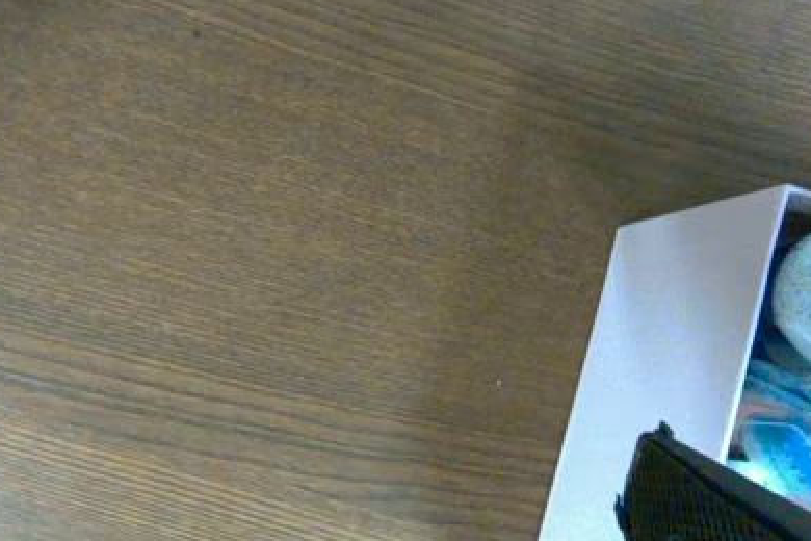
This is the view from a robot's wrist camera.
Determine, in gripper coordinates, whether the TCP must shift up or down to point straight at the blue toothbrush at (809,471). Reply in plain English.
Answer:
In gripper coordinates, the vertical direction toward the blue toothbrush at (809,471) is down.
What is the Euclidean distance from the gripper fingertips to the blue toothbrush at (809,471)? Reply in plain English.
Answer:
From the fingertips, the distance to the blue toothbrush at (809,471) comes to 22.1cm.
